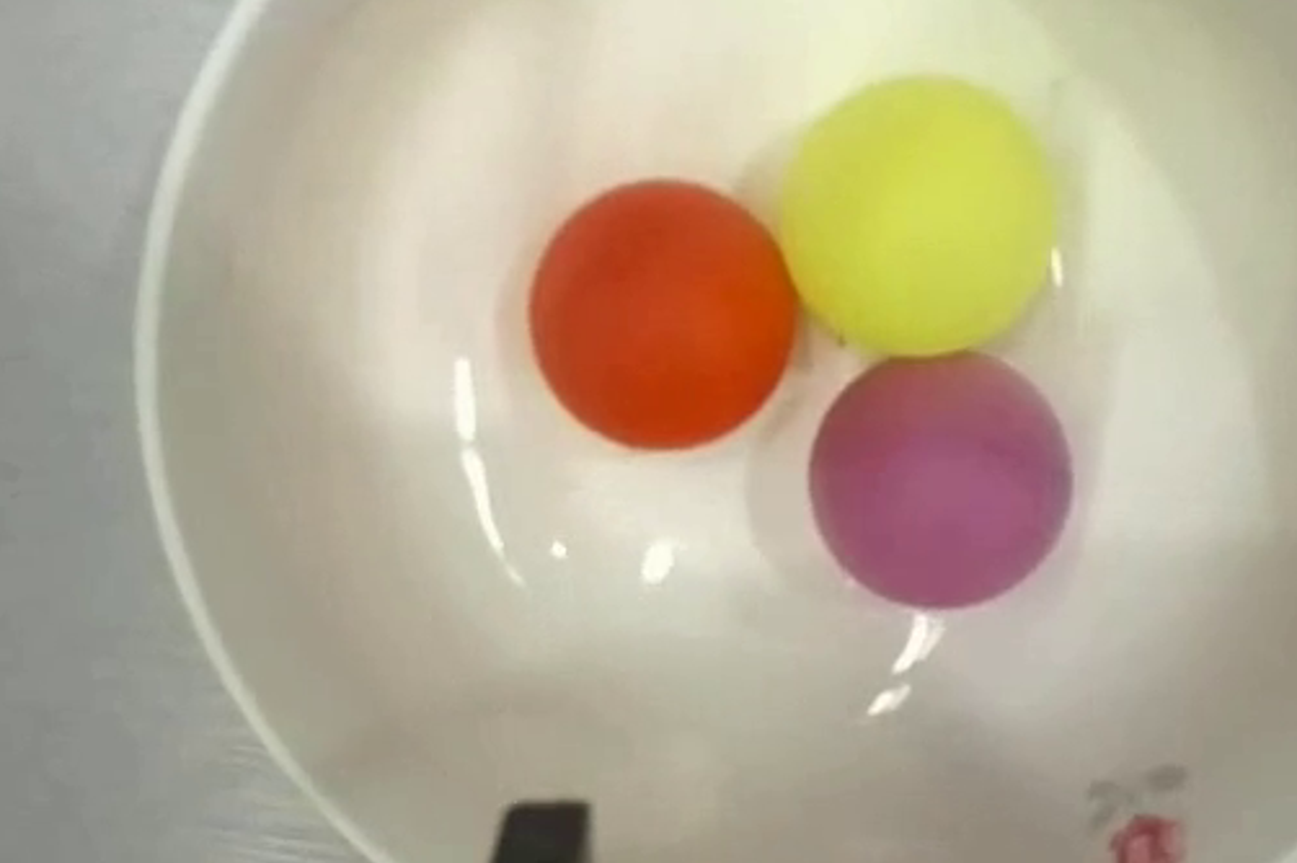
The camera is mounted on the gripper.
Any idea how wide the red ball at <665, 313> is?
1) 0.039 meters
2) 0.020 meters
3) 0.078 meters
1
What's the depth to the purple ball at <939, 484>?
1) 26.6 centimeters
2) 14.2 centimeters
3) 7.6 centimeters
1
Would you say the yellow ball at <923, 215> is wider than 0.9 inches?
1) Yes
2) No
1
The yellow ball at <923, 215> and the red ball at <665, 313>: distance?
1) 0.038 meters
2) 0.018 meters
1
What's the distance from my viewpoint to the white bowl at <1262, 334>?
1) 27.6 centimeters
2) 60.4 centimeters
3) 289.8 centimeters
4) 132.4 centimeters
1
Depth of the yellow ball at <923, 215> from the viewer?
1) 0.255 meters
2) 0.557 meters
1
